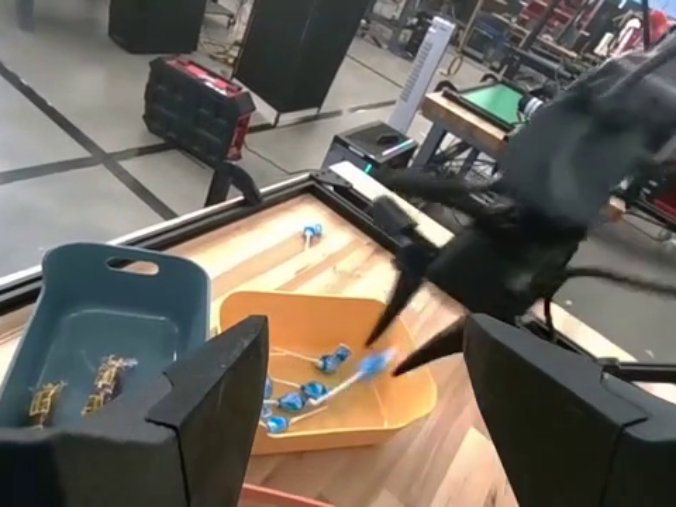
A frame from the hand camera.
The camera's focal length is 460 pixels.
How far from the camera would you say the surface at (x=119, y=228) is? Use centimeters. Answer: approximately 179.0 cm
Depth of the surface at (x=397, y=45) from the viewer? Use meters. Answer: approximately 5.043 m
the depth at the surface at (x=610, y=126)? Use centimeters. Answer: approximately 24.5 cm
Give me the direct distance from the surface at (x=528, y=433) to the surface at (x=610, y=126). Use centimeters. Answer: approximately 22.3 cm
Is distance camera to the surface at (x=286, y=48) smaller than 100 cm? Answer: no
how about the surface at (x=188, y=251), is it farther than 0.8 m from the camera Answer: no
